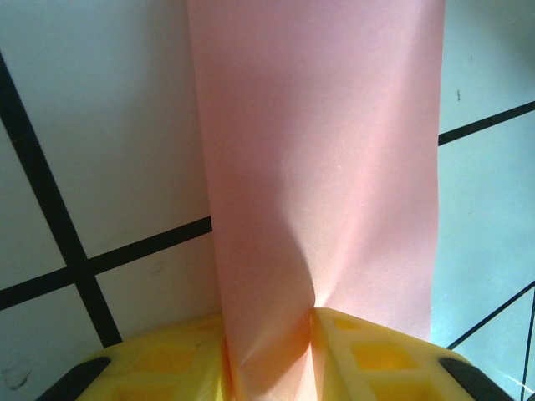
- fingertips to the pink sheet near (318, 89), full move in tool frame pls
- 1.2 cm to the right; 6.1 cm up; 1.8 cm forward
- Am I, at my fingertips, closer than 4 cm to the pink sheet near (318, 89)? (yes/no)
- no
